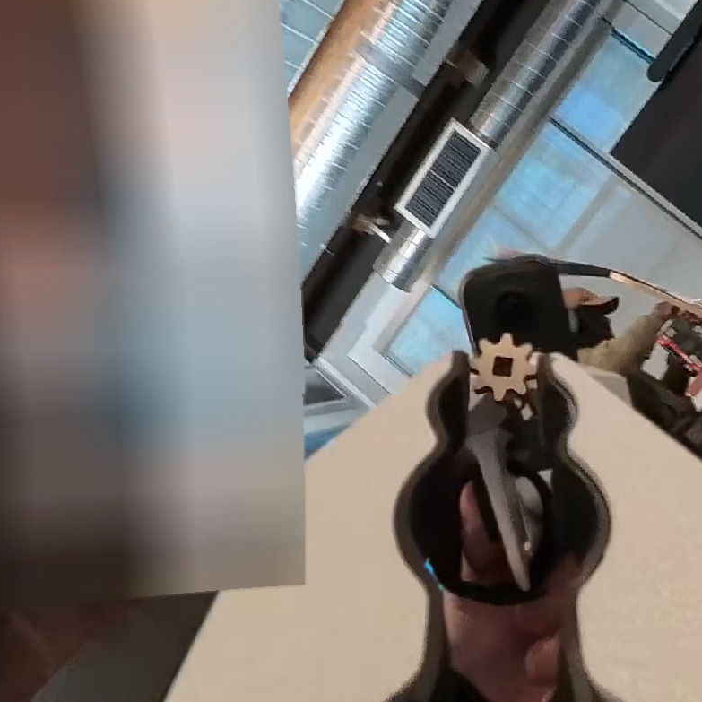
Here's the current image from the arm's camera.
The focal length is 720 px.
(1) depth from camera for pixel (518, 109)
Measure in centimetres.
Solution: 473.8 centimetres.
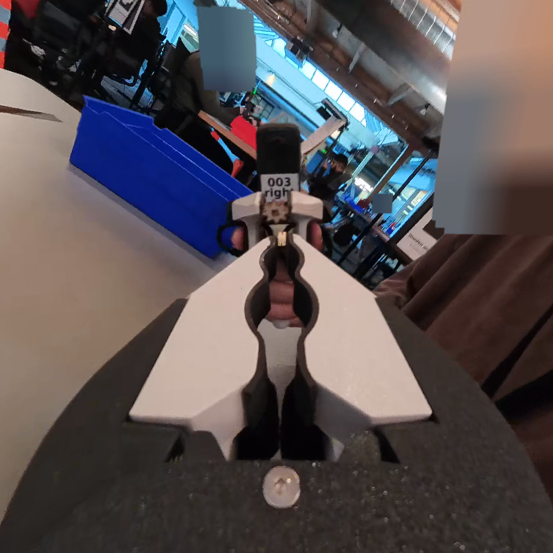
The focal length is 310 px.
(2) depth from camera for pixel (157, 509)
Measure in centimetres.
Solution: 4.8 centimetres.
